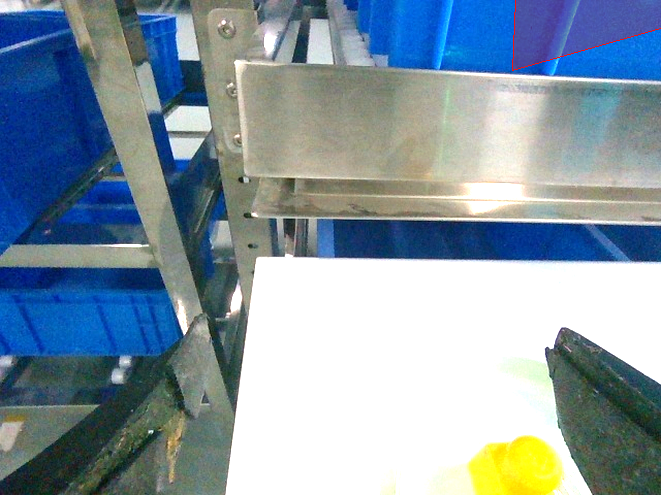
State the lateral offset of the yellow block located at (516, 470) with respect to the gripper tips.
Right: 77 millimeters

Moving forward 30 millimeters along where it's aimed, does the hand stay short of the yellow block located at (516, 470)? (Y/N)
Y

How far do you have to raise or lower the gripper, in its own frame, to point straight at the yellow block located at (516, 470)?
Down: 121 millimeters

